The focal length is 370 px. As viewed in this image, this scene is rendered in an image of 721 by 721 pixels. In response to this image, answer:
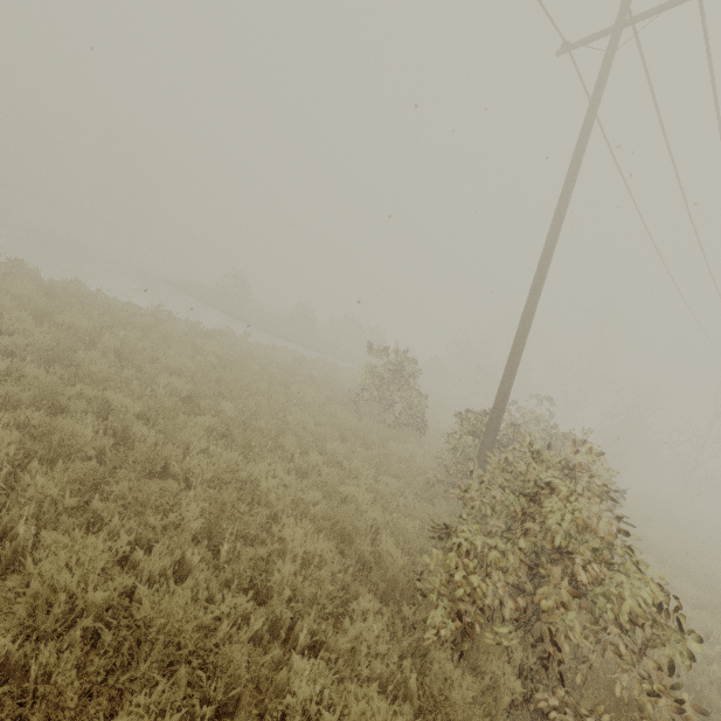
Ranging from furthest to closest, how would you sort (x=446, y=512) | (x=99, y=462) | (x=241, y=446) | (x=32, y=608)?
(x=446, y=512) > (x=241, y=446) > (x=99, y=462) > (x=32, y=608)

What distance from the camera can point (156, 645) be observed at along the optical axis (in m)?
3.03

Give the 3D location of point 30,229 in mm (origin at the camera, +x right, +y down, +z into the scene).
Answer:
(-20838, -8271, 23640)

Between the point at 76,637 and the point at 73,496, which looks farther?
the point at 73,496

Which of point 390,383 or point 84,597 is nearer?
point 84,597

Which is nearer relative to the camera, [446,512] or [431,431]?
[446,512]

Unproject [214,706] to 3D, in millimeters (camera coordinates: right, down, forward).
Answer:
(-1094, 2598, 2836)

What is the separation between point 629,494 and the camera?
65.4ft

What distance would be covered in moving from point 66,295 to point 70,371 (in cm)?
644

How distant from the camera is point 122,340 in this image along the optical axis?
8971mm

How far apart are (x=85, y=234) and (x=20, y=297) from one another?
34806 millimetres

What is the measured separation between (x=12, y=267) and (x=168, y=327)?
212 inches

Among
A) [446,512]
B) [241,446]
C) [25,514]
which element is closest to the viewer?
[25,514]

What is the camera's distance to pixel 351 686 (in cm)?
322

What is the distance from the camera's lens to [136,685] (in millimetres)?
2700

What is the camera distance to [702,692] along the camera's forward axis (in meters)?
5.43

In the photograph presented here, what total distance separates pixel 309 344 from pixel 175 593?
23023mm

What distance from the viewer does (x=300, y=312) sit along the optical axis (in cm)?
3052

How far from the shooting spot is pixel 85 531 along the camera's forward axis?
412cm

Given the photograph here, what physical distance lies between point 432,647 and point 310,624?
1.35m

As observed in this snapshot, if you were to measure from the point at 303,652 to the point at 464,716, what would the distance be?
1617mm
